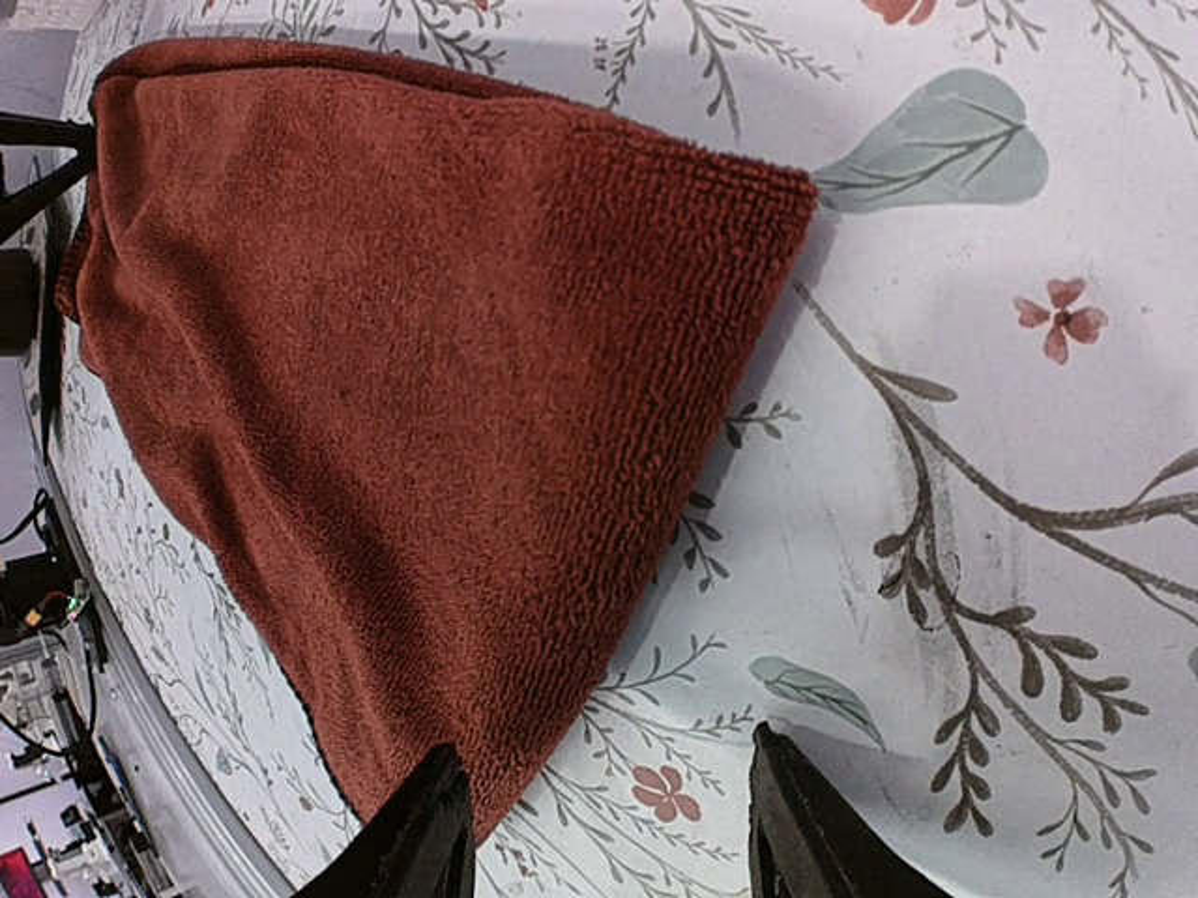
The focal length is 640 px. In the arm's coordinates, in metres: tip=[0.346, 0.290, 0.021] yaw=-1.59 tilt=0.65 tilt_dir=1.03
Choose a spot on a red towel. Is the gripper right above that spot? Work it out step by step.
Red towel: pixel (422, 318)
Going straight down, the gripper lands at: (655, 728)
Gap right in the picture ≈ -0.041 m
Gap up in the picture ≈ 0.073 m
Picture right, in the arm's axes = (cos(yaw), sin(yaw)) = (cos(-1.59), sin(-1.59)) = (-0.019, -1.000)
Picture up, in the arm's axes = (-sin(yaw), cos(yaw)) = (1.000, -0.019)
Move = gap right · picture right + gap up · picture up = -0.041 · (-0.019, -1.000) + 0.073 · (1.000, -0.019) = (0.074, 0.040) m
New position = tip + move = (0.346, 0.290) + (0.074, 0.040) = (0.420, 0.330) m
Length of the move = √(0.074² + 0.040²) = 0.084 m
Lined up (within 0.02 m)? 0.084 ≥ 0.02, so no
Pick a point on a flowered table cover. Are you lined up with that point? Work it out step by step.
Flowered table cover: pixel (929, 569)
Going straight down, the gripper lands at: (655, 728)
Gap right in the picture ≈ 0.042 m
Gap up in the picture ≈ 0.037 m
Picture right, in the arm's axes = (cos(yaw), sin(yaw)) = (cos(-1.59), sin(-1.59)) = (-0.019, -1.000)
Picture up, in the arm's axes = (-sin(yaw), cos(yaw)) = (1.000, -0.019)
Move = gap right · picture right + gap up · picture up = 0.042 · (-0.019, -1.000) + 0.037 · (1.000, -0.019) = (0.036, -0.043) m
New position = tip + move = (0.346, 0.290) + (0.036, -0.043) = (0.382, 0.247) m
Length of the move = √(0.036² + (-0.043)²) = 0.056 m
Lined up (within 0.02 m)? 0.056 ≥ 0.02, so no
